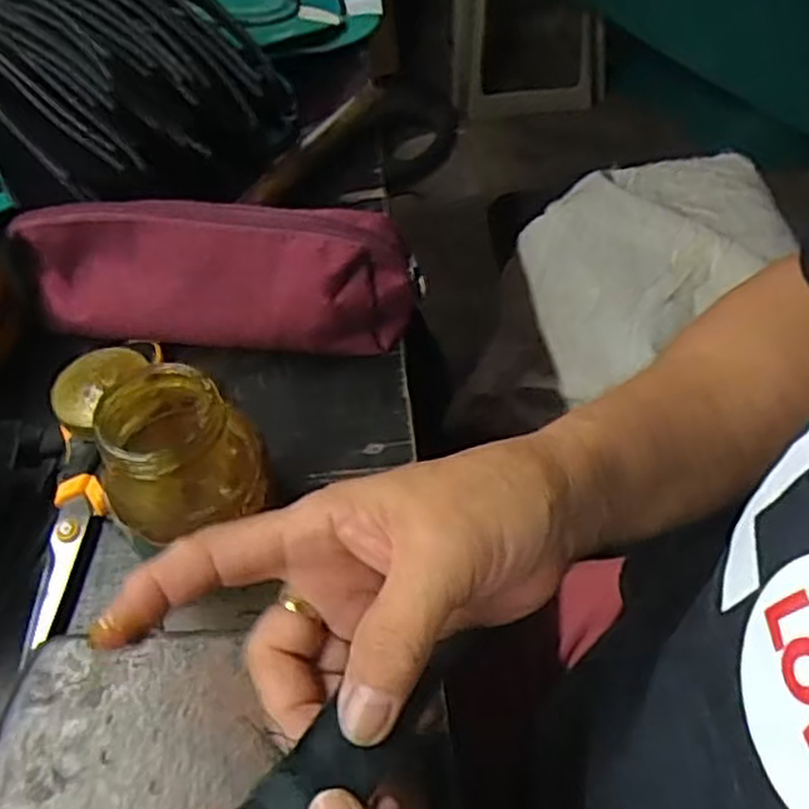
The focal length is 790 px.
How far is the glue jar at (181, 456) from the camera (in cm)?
34.1
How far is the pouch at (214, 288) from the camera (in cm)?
41.4
